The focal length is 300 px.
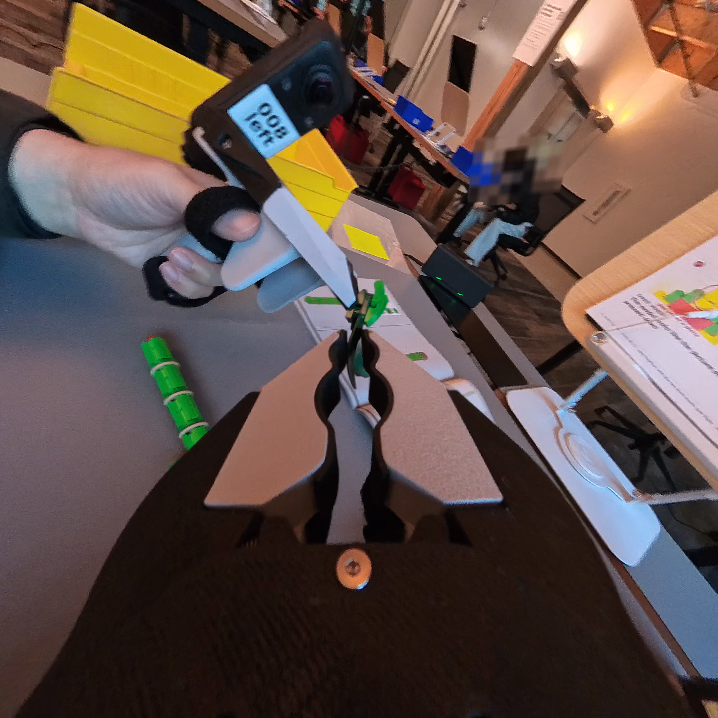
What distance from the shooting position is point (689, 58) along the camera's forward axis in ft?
15.59

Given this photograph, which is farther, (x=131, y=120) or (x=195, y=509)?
(x=131, y=120)

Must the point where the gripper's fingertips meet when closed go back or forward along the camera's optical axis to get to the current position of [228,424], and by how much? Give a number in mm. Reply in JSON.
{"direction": "back", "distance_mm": 69}

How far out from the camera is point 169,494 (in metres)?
0.07

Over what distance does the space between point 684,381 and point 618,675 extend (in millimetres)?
375

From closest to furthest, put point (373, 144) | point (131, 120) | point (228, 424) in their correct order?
point (228, 424) < point (131, 120) < point (373, 144)

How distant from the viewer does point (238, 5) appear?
1.23 metres

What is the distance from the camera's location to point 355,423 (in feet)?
0.91

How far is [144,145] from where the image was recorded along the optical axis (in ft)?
0.92

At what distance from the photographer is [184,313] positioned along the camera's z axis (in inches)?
10.46

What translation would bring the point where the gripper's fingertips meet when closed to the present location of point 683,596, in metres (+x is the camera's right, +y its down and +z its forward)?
(0.370, 0.283, 0.189)

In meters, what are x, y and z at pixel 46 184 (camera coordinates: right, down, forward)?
(-0.176, -0.098, 0.170)

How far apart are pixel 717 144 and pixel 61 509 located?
7.96 meters

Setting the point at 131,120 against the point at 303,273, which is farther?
the point at 131,120

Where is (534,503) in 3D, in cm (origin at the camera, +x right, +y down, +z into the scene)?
(3.7, 3.1, 6.4)

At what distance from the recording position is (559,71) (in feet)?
14.99

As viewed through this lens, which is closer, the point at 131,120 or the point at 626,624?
the point at 626,624

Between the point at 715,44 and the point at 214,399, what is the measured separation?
7.66m

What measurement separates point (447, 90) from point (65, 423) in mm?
2762

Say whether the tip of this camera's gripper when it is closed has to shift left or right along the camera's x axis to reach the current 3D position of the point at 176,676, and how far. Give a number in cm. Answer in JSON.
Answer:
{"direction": "left", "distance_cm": 2.2}

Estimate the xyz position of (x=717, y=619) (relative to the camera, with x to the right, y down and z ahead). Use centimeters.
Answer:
(41.1, 29.9, 34.5)

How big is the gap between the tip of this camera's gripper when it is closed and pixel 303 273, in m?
0.06

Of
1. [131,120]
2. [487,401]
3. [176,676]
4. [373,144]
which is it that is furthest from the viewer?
[373,144]

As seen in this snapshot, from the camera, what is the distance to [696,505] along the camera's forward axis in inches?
85.73

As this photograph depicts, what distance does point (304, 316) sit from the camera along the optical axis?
339 mm

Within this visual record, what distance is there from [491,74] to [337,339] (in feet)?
23.28

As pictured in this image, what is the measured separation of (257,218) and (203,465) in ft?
0.43
